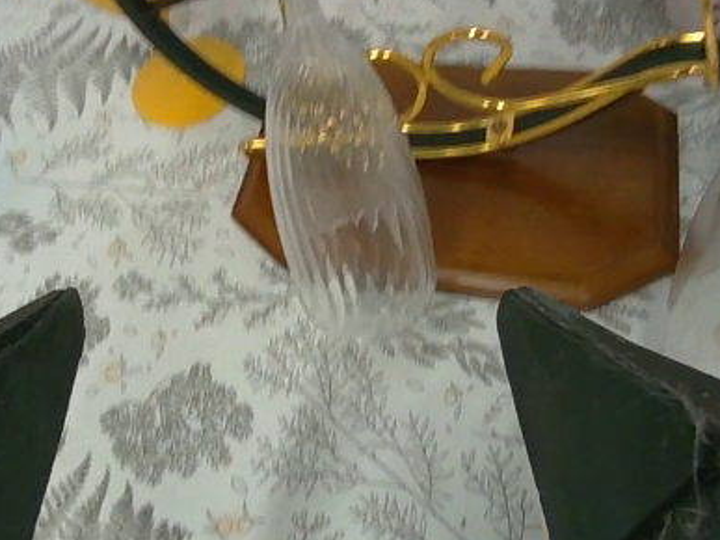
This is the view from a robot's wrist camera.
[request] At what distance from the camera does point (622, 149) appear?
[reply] 14.3 inches
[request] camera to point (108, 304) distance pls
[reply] 14.8 inches
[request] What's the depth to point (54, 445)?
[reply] 5.1 inches
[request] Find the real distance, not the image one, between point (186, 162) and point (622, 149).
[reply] 9.2 inches
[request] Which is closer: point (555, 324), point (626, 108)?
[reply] point (555, 324)
